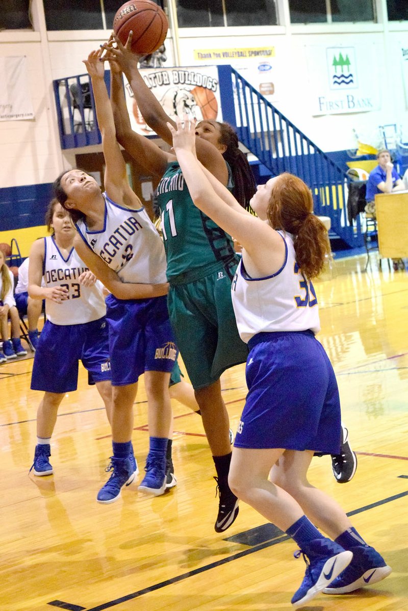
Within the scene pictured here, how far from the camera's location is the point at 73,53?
1403 cm

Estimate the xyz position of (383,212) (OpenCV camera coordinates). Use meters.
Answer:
(2.61, -1.35, 11.84)

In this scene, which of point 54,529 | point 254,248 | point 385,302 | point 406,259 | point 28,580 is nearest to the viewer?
point 254,248

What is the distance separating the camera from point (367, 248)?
1359 centimetres

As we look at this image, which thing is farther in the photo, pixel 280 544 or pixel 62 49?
pixel 62 49

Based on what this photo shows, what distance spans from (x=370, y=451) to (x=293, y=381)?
1.90m

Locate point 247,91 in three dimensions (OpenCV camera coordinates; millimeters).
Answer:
(872, -4275, 16234)

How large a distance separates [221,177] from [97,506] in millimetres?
1791

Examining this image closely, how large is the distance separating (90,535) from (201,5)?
1394 cm

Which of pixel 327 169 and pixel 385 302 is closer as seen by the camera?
pixel 385 302

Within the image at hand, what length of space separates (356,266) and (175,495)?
9885 mm

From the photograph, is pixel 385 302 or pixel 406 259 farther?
pixel 406 259

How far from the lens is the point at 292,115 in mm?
17188

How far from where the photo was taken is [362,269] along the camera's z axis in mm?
12859

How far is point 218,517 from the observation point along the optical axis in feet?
10.6

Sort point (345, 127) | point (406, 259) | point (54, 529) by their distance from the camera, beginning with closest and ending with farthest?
point (54, 529), point (406, 259), point (345, 127)

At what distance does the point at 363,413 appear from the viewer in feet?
16.6

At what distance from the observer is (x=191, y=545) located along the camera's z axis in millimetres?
3295

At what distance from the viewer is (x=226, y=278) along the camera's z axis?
3322 mm

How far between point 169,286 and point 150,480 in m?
0.96

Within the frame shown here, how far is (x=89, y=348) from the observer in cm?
461

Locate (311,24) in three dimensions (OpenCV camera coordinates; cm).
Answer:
(231, -603, 1738)

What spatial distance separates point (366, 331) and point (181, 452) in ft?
11.9
